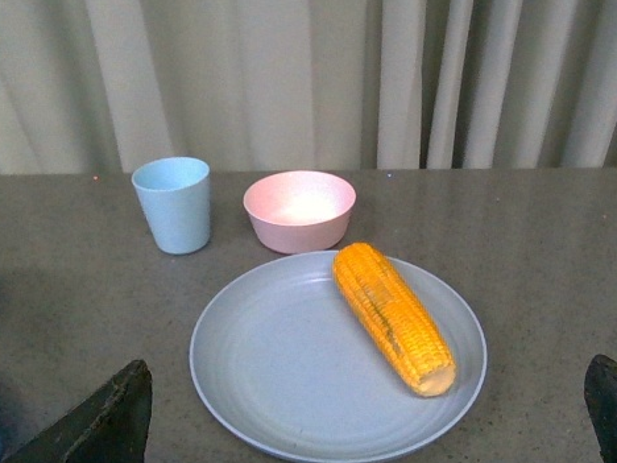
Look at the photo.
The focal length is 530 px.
jaw tip to the plate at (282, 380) distance: 0.313m
the corn left-right relation to gripper: right
L/R of the cup w.r.t. gripper: left
the cup forward distance from tips along the gripper's axis: 0.388m
